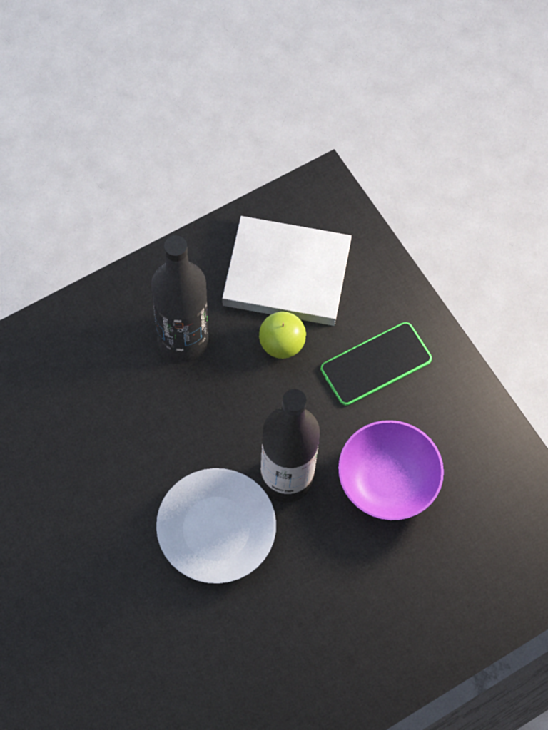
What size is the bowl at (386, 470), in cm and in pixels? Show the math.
True size ≈ 14.7 cm
Edges: (339, 470), (442, 470)
Size in pixels = 442 - 339 = 103 px
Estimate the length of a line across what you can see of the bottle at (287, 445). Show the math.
True size ≈ 7.4 cm
Edges: (262, 444), (317, 447)
Size in pixels = √((317 - 262)² + (447 - 444)²) = 55 px
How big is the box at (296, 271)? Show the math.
True size ≈ 17.1 cm
Edges: (231, 260), (342, 280)
Size in pixels = √((342 - 231)² + (280 - 260)²) = 113 px
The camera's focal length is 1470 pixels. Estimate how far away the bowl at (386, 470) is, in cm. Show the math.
Depth = focal length × true size / size in pixels = 1470 × 14.7 / 103 = 209.8 cm
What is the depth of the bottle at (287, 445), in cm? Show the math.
Depth = focal length × true size / size in pixels = 1470 × 7.4 / 55 = 197.8 cm
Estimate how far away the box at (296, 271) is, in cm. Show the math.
Depth = focal length × true size / size in pixels = 1470 × 17.1 / 113 = 222.5 cm
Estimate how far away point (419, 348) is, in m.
2.201
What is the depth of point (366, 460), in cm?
213.2
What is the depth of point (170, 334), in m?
2.106
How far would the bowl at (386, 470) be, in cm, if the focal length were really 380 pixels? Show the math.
Depth = focal length × true size / size in pixels = 380 × 14.7 / 103 = 54.2 cm
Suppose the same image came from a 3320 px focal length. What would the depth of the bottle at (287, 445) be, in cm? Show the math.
Depth = focal length × true size / size in pixels = 3320 × 7.4 / 55 = 446.7 cm
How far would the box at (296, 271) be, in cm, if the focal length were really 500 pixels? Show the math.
Depth = focal length × true size / size in pixels = 500 × 17.1 / 113 = 75.7 cm
